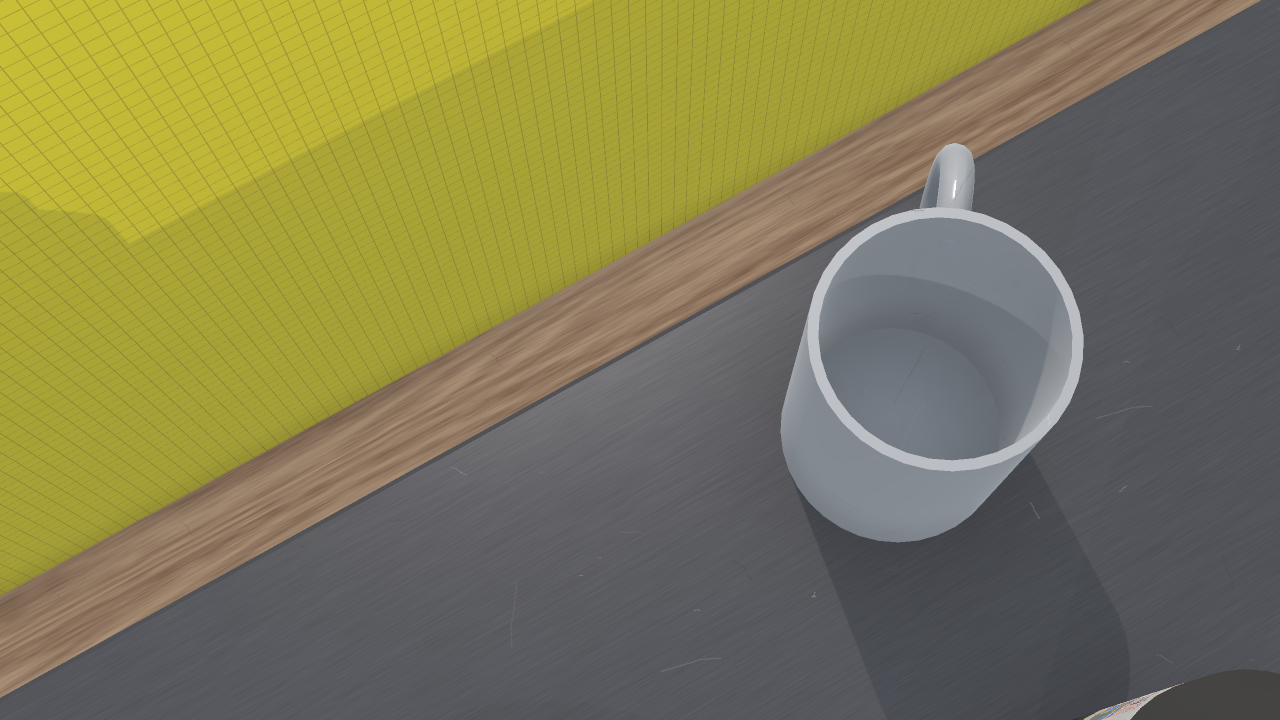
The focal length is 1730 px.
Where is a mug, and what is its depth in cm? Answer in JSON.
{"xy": [928, 365], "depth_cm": 57.6}
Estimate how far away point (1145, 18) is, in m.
1.462
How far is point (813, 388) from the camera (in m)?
0.475
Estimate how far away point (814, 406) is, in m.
0.483
